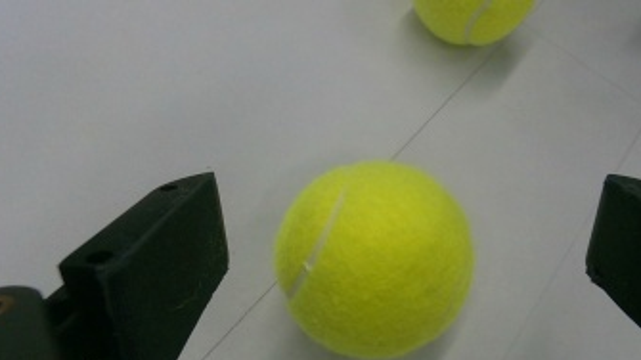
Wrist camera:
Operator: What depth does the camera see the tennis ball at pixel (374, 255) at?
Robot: 11.3 cm
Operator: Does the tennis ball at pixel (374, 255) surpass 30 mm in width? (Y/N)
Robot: Y
